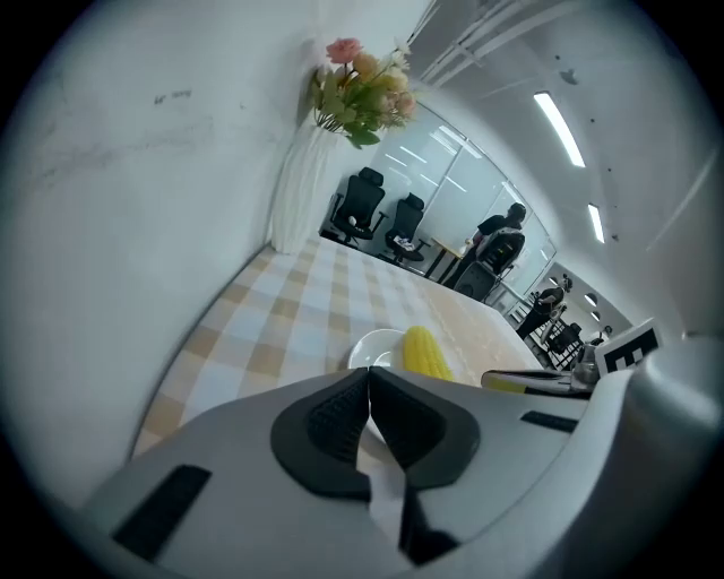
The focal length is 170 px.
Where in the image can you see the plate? (375, 348)
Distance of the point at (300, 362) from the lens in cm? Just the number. 15.1
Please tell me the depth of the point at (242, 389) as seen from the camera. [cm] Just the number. 10.7
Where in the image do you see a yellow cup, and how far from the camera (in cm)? No yellow cup in view.
